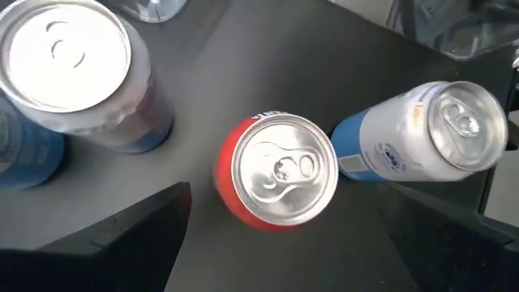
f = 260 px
What lateral offset do the fingertips have to make up to be aligned with the blue-and-silver can at column 427, row 137 (centimetres)?
Laterally, the blue-and-silver can at column 427, row 137 lies away from the gripper tips by 8.5 centimetres right.
Before grasping the tall white can at column 76, row 78, what lateral and vertical alignment move is needed (centimetres)?
To line the gripper up with the tall white can at column 76, row 78, it should move 8.7 centimetres left and 4.6 centimetres up.
How far left or right should I steer the arm to line up with the red can at column 276, row 169 (centimetres)?
The lateral shift required before the jaws line up with the red can at column 276, row 169 is 0.3 centimetres left.
how far till the fingertips are even with the tall white can at column 76, row 78
Give it in centimetres.
The fingertips would come level with the tall white can at column 76, row 78 after a forward move of 1.5 centimetres.
